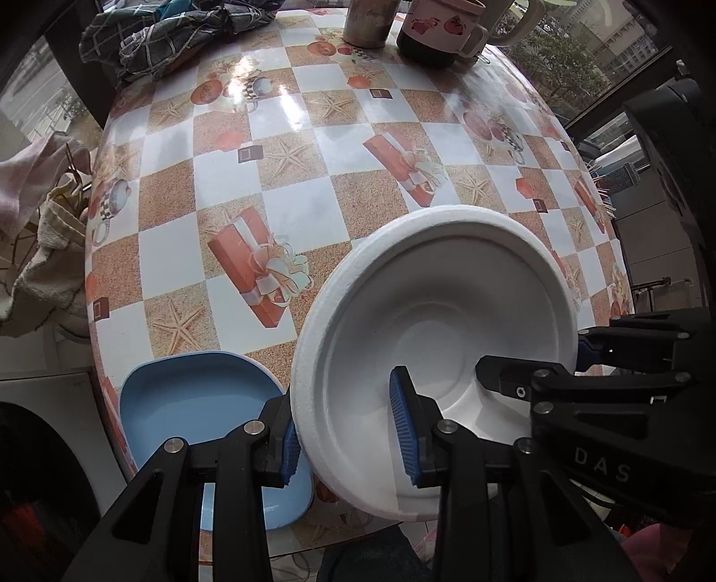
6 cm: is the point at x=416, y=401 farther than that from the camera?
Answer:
yep
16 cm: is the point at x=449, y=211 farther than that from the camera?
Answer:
nope
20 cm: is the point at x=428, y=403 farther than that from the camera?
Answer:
nope
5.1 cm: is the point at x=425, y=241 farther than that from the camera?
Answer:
yep
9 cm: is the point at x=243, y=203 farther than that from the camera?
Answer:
yep
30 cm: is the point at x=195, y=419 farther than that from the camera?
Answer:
nope
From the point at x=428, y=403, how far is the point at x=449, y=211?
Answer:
6.7 cm
